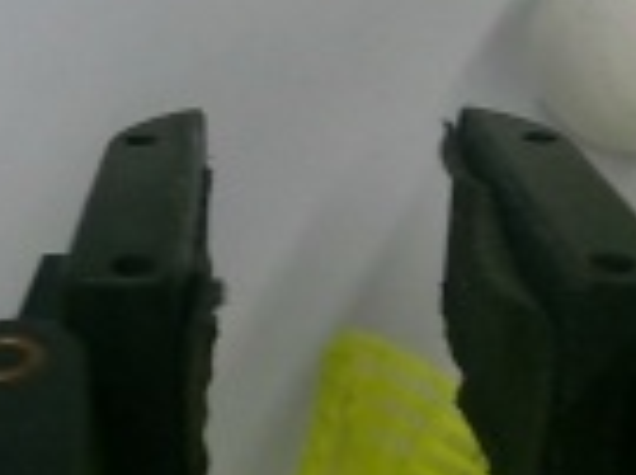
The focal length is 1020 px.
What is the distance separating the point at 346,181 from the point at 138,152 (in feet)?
0.141

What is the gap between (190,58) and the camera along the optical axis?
0.477 feet

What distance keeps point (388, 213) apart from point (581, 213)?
0.173 ft

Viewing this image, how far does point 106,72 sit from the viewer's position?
146 millimetres

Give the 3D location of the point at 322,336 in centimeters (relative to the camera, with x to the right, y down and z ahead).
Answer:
(0.0, 1.3, 13.3)

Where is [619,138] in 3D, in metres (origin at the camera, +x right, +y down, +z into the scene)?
(0.036, -0.012, 0.126)

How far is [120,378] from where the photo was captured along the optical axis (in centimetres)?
7.8

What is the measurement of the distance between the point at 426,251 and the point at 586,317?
0.059 m

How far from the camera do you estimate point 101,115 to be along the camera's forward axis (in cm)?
14.4

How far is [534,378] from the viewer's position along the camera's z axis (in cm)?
8.2

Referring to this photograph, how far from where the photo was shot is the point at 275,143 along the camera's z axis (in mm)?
141

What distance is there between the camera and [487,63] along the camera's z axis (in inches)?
5.56

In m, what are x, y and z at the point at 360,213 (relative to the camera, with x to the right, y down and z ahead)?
(0.005, -0.003, 0.137)

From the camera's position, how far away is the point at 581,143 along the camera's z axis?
0.136 m

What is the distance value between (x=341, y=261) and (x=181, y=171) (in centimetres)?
4.3

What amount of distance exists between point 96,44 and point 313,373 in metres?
0.058

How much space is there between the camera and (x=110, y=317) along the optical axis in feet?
0.254
